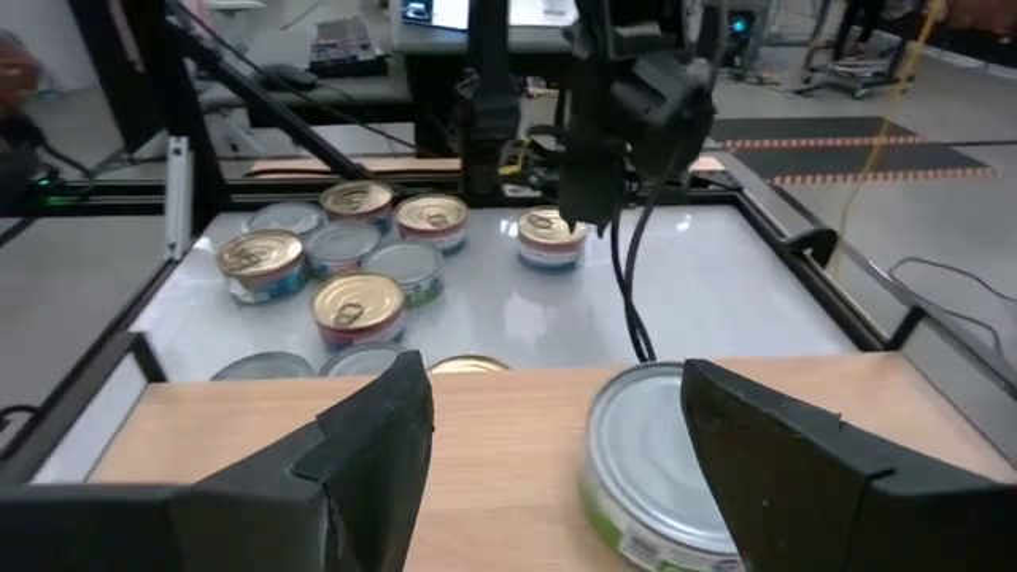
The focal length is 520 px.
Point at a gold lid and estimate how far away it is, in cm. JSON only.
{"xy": [358, 301], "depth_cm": 49.0}
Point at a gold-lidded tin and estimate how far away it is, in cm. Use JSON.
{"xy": [429, 213], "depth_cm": 63.1}
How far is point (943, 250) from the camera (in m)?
2.414
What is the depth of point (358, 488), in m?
0.069
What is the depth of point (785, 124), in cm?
376.1
